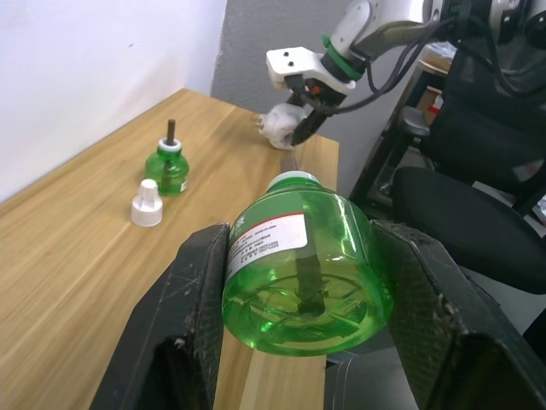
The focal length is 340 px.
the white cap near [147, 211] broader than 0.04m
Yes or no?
No
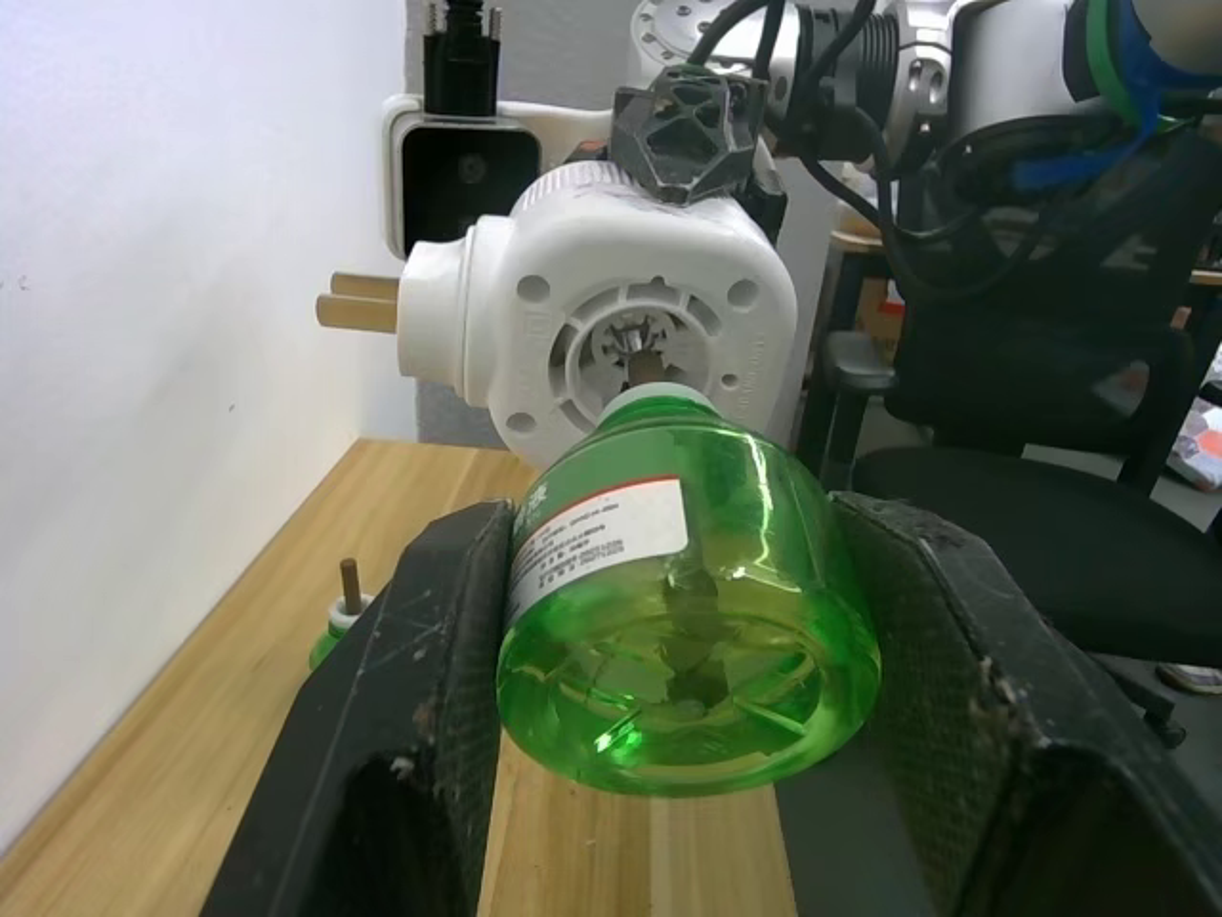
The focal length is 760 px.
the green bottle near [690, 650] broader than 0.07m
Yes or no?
No
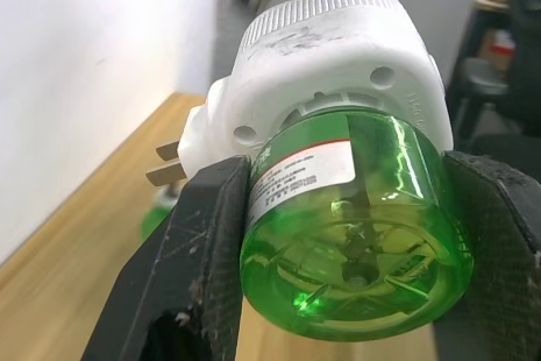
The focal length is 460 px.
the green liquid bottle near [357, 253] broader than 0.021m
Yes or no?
Yes
